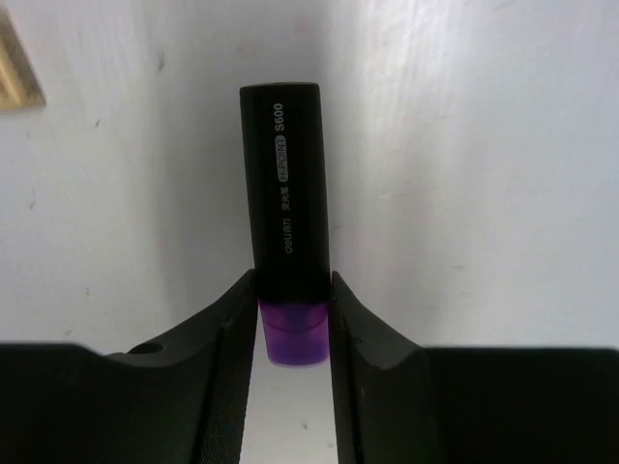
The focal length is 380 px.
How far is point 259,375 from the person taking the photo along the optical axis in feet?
0.653

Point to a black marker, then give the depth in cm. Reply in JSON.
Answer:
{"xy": [287, 193], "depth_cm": 12.2}

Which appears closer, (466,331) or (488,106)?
(488,106)

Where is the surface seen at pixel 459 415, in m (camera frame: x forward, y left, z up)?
(0.030, -0.012, -0.014)

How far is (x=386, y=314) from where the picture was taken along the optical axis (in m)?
0.178

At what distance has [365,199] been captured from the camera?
0.153m

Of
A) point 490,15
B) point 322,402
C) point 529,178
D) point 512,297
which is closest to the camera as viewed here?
point 490,15

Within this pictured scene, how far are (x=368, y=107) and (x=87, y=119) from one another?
0.351ft

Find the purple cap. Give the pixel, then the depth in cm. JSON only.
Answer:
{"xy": [292, 333], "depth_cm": 13.8}

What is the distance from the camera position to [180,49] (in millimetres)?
132

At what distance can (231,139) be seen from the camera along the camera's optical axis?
0.477 feet

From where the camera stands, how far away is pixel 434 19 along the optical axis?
12.4cm

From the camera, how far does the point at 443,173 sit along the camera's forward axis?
0.147 m

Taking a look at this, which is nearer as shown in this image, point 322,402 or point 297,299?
point 297,299

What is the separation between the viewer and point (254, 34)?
0.129m

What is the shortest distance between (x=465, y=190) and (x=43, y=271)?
19.3 cm

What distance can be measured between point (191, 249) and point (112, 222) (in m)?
0.035

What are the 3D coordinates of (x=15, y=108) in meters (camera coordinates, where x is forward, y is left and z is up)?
(0.143, 0.112, 0.049)

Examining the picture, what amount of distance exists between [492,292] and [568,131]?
72mm
